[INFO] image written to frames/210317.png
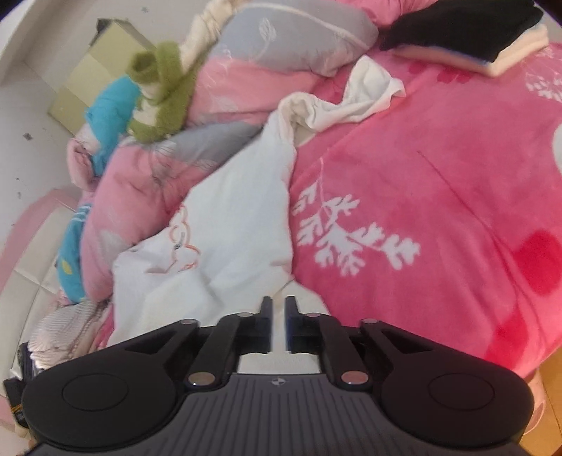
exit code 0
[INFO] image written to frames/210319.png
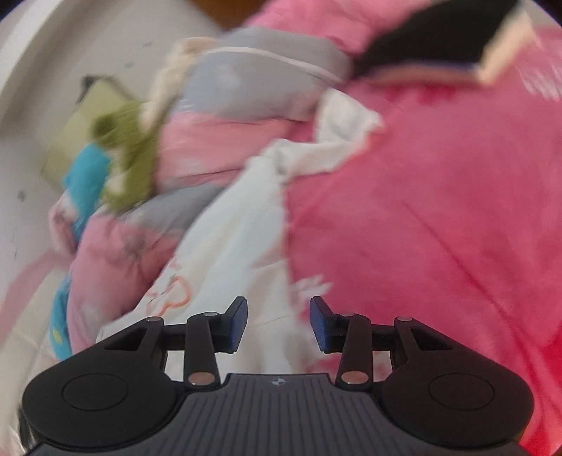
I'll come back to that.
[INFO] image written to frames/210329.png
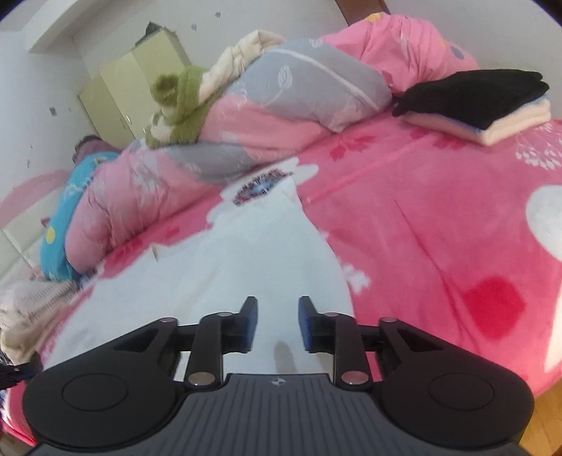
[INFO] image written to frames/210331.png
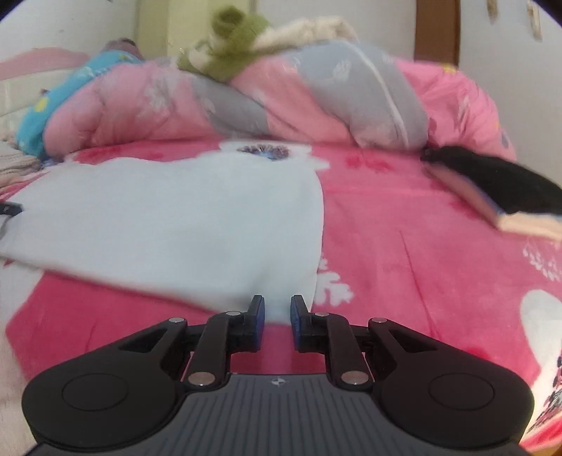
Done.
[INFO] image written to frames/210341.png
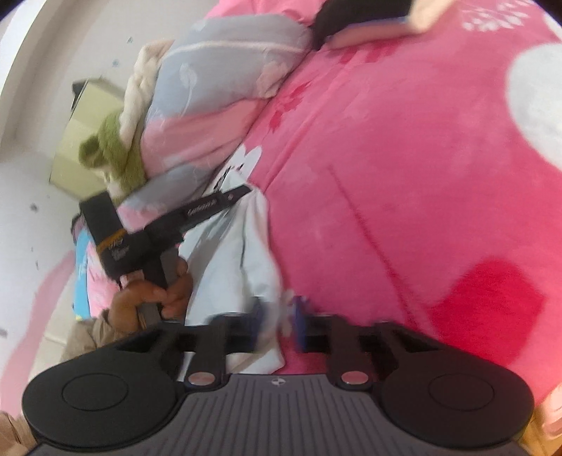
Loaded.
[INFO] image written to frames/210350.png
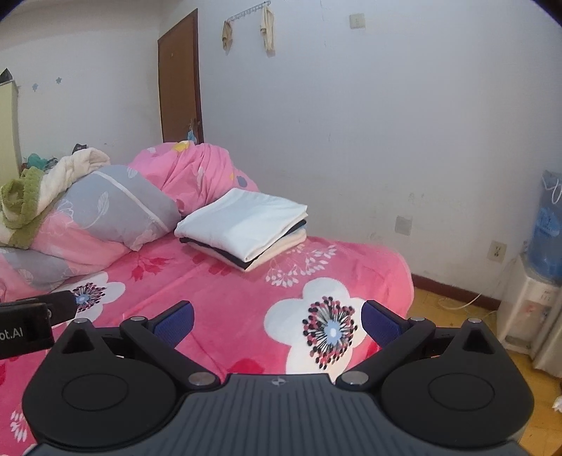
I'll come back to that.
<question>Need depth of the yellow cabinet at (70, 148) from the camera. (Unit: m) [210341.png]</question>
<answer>1.686</answer>
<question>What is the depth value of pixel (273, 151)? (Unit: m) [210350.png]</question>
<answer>1.645</answer>
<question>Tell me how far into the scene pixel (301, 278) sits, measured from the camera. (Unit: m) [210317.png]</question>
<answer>0.263</answer>
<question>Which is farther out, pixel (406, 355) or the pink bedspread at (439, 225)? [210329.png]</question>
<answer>pink bedspread at (439, 225)</answer>
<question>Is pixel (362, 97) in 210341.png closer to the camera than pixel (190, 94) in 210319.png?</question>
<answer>Yes.</answer>
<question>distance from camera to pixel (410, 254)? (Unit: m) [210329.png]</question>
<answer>0.205</answer>
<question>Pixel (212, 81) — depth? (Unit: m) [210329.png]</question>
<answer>0.522</answer>
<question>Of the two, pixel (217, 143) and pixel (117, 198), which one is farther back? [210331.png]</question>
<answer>pixel (217, 143)</answer>
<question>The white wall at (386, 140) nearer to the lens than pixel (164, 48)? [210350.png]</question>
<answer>Yes.</answer>
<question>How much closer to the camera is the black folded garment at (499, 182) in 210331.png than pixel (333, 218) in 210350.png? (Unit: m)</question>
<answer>1.230</answer>
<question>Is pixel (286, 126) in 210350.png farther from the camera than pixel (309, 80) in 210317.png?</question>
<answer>Yes.</answer>
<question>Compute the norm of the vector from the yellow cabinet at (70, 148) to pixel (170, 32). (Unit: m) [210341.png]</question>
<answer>1.415</answer>
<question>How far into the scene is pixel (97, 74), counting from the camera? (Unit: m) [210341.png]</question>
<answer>1.719</answer>
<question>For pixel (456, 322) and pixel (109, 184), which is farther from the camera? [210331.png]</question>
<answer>pixel (109, 184)</answer>
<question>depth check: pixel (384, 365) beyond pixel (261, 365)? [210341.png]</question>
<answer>No.</answer>
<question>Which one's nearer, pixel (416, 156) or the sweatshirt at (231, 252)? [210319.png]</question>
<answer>pixel (416, 156)</answer>
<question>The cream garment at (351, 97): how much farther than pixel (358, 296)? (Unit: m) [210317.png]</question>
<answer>0.161</answer>
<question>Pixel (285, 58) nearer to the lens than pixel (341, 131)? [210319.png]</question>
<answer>No.</answer>
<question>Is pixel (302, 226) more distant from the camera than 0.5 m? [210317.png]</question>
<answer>No.</answer>
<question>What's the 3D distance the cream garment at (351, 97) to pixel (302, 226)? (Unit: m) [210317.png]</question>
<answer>0.241</answer>
